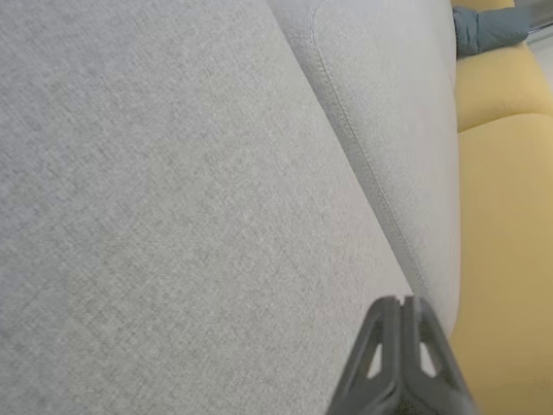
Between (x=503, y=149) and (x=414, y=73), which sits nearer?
(x=414, y=73)

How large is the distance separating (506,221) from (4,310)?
107.5cm

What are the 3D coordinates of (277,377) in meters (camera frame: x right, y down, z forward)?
(0.000, 0.081, 0.239)

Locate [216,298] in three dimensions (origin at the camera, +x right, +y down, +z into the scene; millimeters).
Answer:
(-25, 39, 225)

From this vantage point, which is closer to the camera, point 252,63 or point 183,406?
point 183,406

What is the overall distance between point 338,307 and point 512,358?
572mm

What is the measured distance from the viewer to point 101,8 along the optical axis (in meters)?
0.229

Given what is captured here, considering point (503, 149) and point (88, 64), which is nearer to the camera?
point (88, 64)

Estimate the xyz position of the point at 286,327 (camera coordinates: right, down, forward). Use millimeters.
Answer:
(5, 61, 257)

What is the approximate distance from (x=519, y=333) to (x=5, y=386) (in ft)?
2.606

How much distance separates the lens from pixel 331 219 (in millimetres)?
350

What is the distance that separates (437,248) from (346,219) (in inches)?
16.02

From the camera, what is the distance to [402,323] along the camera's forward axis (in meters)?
0.090

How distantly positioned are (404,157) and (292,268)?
45.6 cm

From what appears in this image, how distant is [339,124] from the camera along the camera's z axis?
613 mm

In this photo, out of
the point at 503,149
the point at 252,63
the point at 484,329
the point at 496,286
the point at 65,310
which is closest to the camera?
the point at 65,310

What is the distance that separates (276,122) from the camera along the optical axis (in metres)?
0.328

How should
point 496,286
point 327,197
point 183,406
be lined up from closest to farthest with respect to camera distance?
point 183,406
point 327,197
point 496,286

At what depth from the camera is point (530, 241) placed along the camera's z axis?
3.148 ft

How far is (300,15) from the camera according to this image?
0.619 meters

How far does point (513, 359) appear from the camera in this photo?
0.735m

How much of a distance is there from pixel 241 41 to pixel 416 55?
0.738 metres

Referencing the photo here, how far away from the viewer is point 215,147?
260mm
